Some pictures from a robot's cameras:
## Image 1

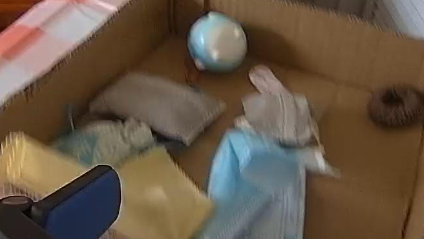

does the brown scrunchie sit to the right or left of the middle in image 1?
right
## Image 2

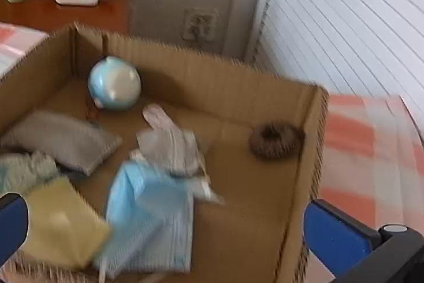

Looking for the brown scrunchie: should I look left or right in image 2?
right
